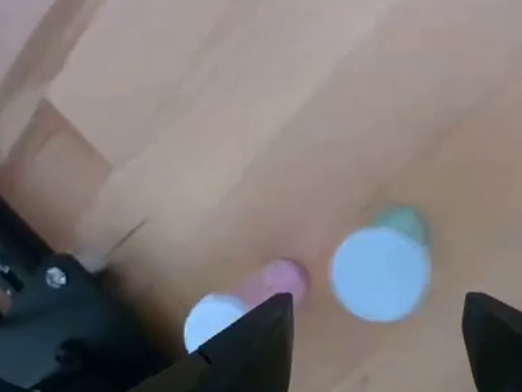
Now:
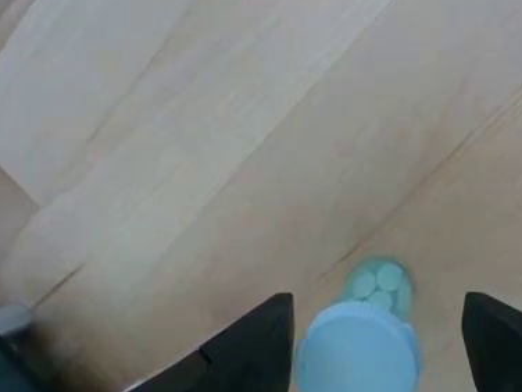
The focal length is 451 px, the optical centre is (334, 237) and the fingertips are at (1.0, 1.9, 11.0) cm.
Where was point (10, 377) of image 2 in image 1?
[96, 306]
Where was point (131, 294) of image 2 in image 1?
[190, 239]
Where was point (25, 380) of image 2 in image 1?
[108, 308]
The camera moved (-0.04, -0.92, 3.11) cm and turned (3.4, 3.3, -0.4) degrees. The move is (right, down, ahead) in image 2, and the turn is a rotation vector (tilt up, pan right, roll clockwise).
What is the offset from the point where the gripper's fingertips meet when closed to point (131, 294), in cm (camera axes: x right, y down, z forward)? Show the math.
In image 1: (190, 239)
Lens distortion: small
With the camera's turn undone = (190, 239) rotated by (-3.4, -3.3, 0.4) degrees = (160, 265)
Disparity in x = 160 - 131 = 29 px
Pixels from centre = 160 - 334 = -174 px
Depth = (focal length * move right - pixels from centre * move ahead) / disparity = (451 * (-0.04) - (-174) * 3.11) / 29 = (-18.04 - (-541.14)) / 29 = 523.1 / 29 = 18.0 cm
Right of the camera = (x - centre x) * depth / focal length = (131 - 334) * 18.0 / 451 = -8.1 cm
Down from the camera = (y - centre y) * depth / focal length = (294 - 237) * 18.0 / 451 = 2.3 cm
Offset = (right, down, depth) - fingertips = (-8.1, 2.3, 18.0) - (1.0, 1.9, 11.0) = (-9.1, 0.4, 7.0) cm
If I closed now, would that point be between the fingertips? no
